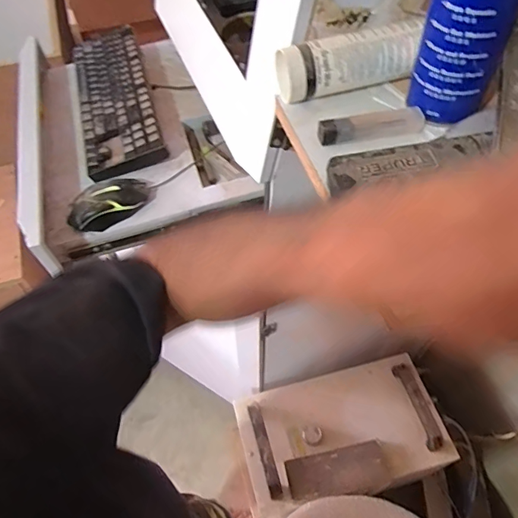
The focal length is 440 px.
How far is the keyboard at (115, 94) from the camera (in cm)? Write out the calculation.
Edge pixels: (93, 38), (131, 172)
True size ≈ 23.0 cm
Size in pixels = √((131 - 93)² + (172 - 38)²) = 139 px
Depth = focal length · true size / size in pixels = 440 · 23.0 / 139 = 72.8 cm
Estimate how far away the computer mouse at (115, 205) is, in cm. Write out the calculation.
Edge pixels: (68, 224), (148, 182)
True size ≈ 12.5 cm
Size in pixels = √((148 - 68)² + (224 - 182)²) = 90 px
Depth = focal length · true size / size in pixels = 440 · 12.5 / 90 = 61.1 cm
